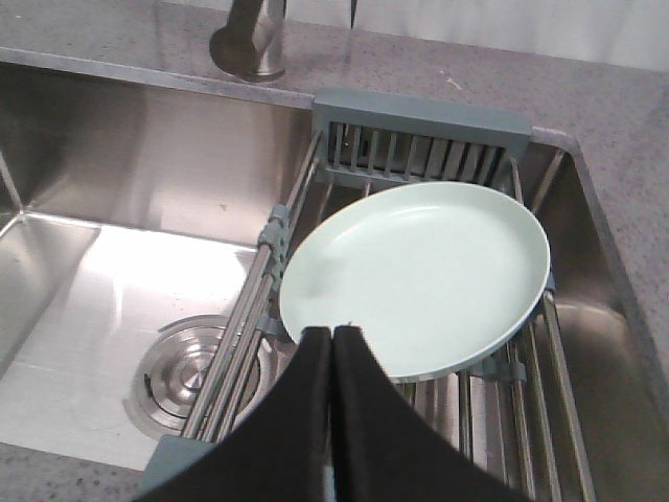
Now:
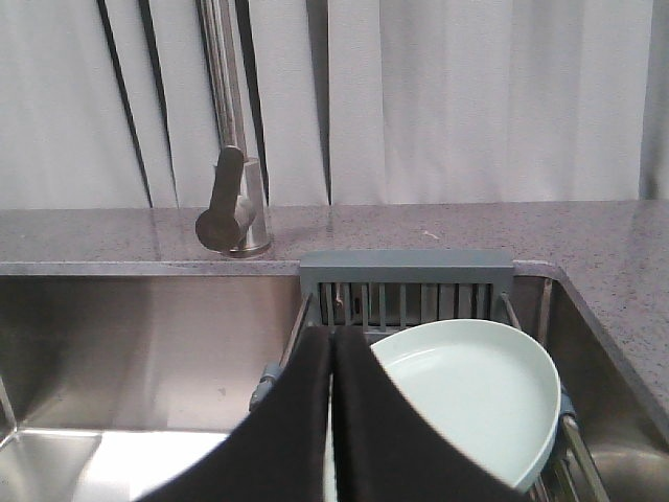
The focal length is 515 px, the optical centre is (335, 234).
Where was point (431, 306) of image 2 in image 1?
[438, 158]
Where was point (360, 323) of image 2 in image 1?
[365, 166]
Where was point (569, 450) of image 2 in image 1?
[540, 315]
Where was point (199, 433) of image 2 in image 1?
[197, 239]
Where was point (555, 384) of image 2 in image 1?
[545, 264]
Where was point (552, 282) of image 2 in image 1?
[564, 154]
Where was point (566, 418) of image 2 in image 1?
[546, 293]
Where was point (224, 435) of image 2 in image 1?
[222, 246]
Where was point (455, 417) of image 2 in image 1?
[443, 273]
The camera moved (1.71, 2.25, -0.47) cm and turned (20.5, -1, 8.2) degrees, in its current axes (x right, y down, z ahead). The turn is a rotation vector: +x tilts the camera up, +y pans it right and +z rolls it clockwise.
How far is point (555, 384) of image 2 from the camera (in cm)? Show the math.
In image 1: (545, 264)
Lens distortion: small
With the camera's turn undone = (545, 264) rotated by (-20.5, 1, -8.2) degrees = (589, 426)
Parallax in y = 426 - 384 = 42 px
Pixels from centre = 426 - 234 = 192 px
Depth = (focal length * move down - pixels from centre * move ahead) / parallax = (515 * 2.25 - 192 * (-0.47)) / 42 = (1158.75 - (-90.24)) / 42 = 1248.99 / 42 = 29.7 cm
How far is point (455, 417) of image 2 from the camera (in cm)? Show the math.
In image 1: (443, 273)
Lens distortion: small
With the camera's turn undone = (443, 273) rotated by (-20.5, 1, -8.2) degrees = (482, 453)
Parallax in y = 453 - 417 = 36 px
Pixels from centre = 453 - 234 = 219 px
Depth = (focal length * move down - pixels from centre * move ahead) / parallax = (515 * 2.25 - 219 * (-0.47)) / 36 = (1158.75 - (-102.93)) / 36 = 1261.68 / 36 = 35.0 cm
